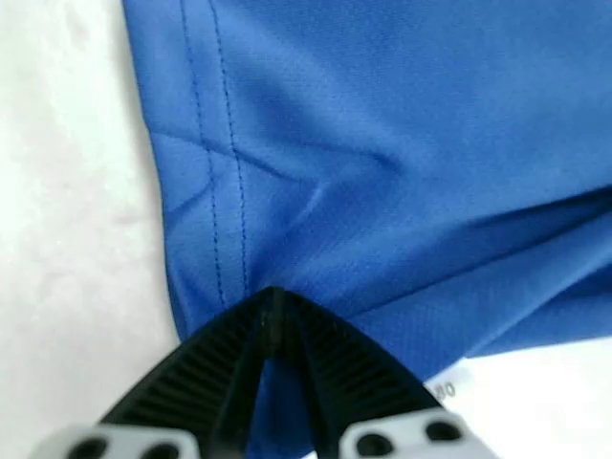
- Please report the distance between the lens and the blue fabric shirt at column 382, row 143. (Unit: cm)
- I'd say 12.3 cm.
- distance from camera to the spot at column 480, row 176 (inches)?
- About 4.9 in from the camera.
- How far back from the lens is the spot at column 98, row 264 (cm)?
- It's roughly 13.5 cm from the lens.
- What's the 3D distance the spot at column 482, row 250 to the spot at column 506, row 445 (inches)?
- Roughly 2.3 in in a straight line.
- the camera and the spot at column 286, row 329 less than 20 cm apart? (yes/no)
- Yes.
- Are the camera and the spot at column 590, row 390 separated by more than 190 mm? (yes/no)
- No.
